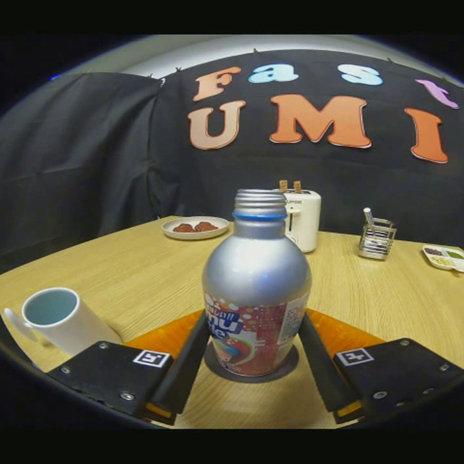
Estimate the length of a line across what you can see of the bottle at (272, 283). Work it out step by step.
True size ~ 5.6 cm
Opposite edges: (203, 283), (311, 283)
Apparent size = 311 - 203 = 108 px
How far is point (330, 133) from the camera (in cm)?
57.8
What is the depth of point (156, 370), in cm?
6.0
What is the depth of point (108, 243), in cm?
49.8
